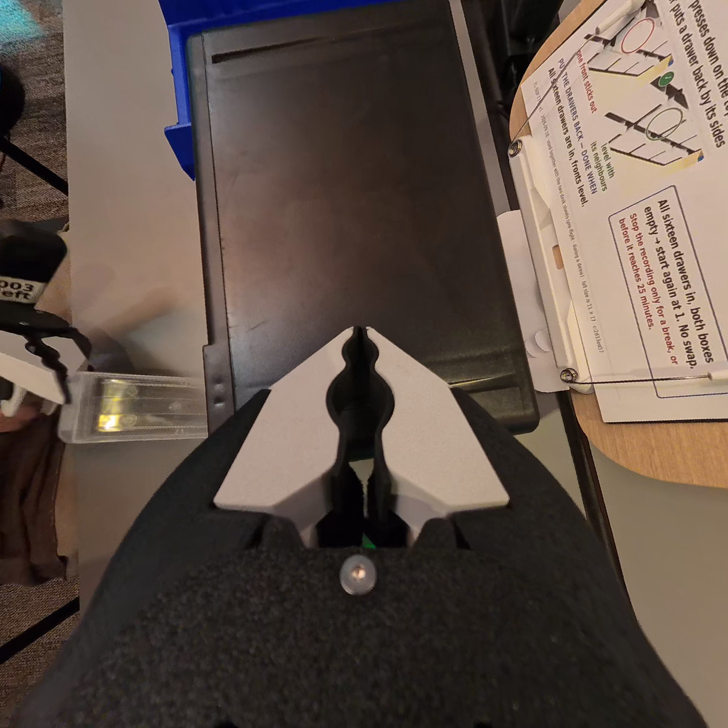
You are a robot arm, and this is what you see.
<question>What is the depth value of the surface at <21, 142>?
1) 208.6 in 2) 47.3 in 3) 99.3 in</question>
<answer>2</answer>
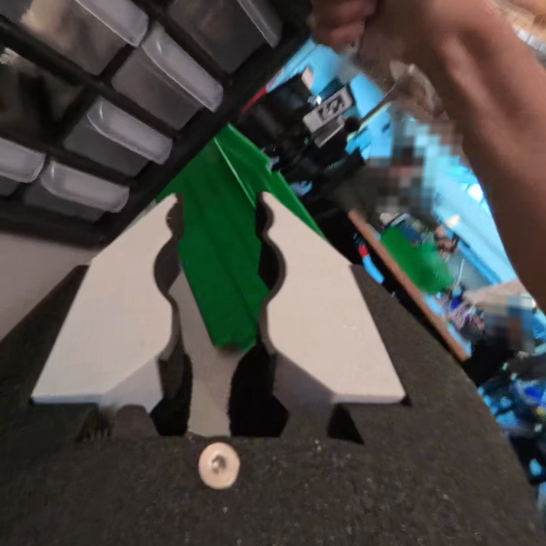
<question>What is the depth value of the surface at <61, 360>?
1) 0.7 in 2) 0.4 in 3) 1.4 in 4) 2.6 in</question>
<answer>4</answer>
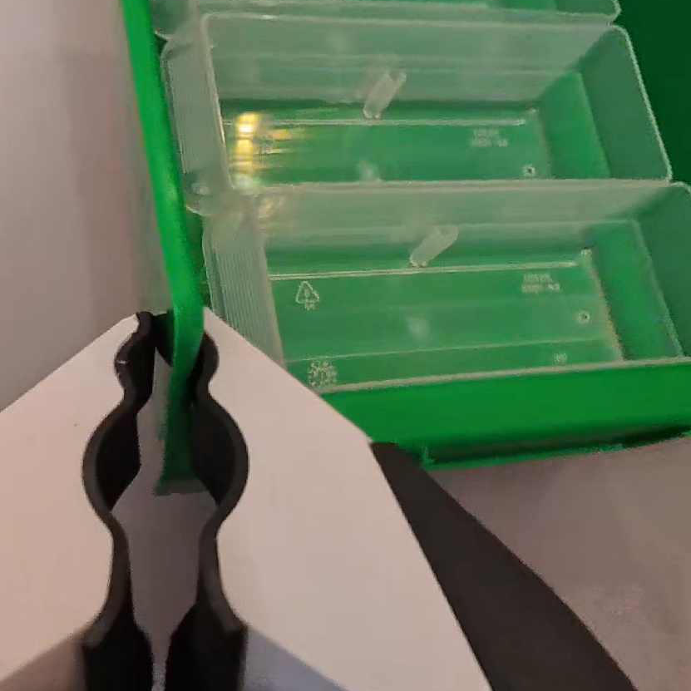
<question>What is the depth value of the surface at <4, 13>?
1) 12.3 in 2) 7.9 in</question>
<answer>1</answer>
